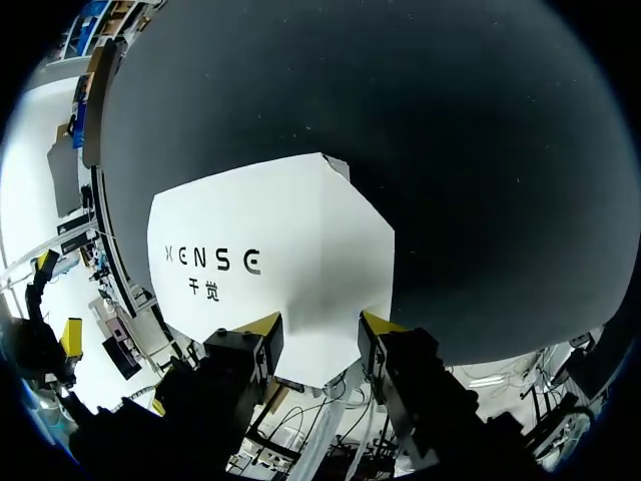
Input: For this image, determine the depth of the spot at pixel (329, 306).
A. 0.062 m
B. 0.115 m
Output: B
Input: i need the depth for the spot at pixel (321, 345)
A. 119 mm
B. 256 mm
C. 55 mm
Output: A
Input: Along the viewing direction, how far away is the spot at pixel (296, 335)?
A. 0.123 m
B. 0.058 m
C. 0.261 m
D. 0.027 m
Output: A
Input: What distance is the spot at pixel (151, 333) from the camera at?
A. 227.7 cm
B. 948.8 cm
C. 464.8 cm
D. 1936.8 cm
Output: A
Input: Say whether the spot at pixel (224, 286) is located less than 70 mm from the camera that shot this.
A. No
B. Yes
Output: A
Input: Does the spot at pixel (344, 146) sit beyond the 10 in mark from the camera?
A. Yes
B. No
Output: B
